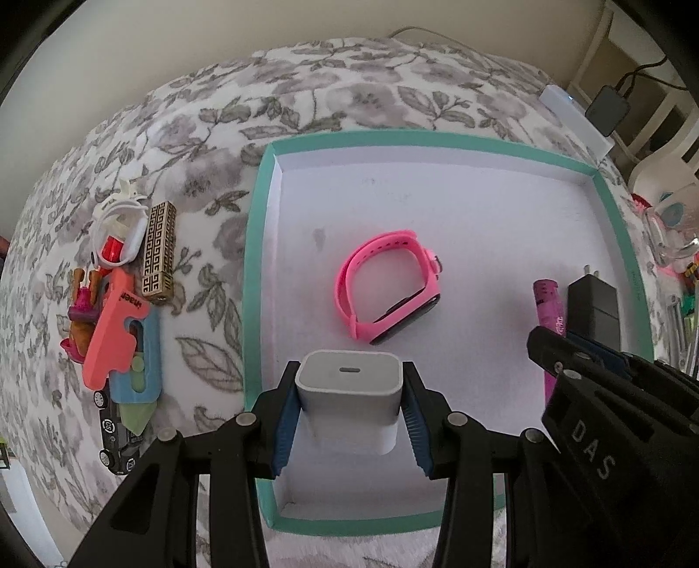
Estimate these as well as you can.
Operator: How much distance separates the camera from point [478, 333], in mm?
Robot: 147 mm.
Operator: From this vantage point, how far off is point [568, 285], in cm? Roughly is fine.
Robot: 15 cm.
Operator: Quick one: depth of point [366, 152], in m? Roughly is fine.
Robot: 0.17 m.
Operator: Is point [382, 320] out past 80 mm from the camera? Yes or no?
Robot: Yes.
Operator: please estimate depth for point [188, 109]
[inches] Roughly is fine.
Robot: 9 in.
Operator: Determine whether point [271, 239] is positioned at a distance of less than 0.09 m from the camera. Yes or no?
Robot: No.
